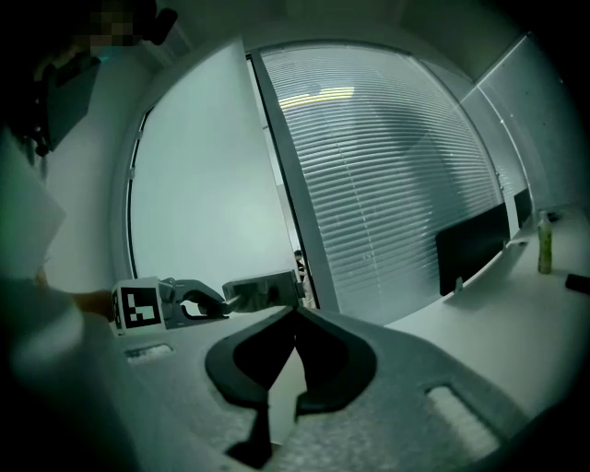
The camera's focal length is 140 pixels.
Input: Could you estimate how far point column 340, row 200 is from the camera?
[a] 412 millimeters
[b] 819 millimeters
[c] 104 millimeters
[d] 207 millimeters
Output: a
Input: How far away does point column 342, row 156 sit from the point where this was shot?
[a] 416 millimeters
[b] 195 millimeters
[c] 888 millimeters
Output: a
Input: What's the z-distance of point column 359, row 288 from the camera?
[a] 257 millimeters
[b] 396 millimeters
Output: b
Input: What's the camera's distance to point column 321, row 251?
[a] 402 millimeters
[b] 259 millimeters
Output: a
